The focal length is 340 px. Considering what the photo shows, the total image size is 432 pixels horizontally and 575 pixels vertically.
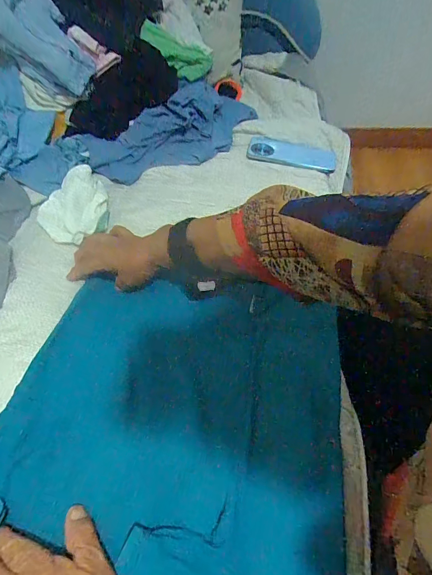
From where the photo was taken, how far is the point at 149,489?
0.35 meters

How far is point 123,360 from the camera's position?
0.40 m

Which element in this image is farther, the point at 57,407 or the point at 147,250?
the point at 147,250

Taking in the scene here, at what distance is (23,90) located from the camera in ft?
2.27

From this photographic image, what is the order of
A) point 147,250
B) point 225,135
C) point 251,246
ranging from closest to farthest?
1. point 251,246
2. point 147,250
3. point 225,135

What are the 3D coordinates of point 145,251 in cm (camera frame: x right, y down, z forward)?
(-9.1, -4.7, 44.7)

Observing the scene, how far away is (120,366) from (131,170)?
42.3 centimetres

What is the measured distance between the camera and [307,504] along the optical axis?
341 mm

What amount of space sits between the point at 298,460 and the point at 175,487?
0.433 ft

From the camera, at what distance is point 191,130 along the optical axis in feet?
2.22

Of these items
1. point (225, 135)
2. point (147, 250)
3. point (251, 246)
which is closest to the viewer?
point (251, 246)

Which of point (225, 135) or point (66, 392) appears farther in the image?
point (225, 135)

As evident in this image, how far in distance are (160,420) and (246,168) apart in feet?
1.52

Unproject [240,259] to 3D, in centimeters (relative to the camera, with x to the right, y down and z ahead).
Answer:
(2.5, -2.8, 35.1)

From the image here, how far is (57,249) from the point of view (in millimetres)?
511

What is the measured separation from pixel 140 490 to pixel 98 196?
44.4 centimetres

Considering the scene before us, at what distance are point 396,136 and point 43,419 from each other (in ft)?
2.25

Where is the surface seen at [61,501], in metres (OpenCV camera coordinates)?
(-0.146, 0.203, 0.325)

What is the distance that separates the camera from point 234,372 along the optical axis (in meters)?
0.41

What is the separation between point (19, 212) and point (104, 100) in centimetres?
30.5

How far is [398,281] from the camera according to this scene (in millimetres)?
249

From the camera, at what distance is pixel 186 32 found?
2.742ft

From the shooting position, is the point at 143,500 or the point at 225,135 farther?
the point at 225,135
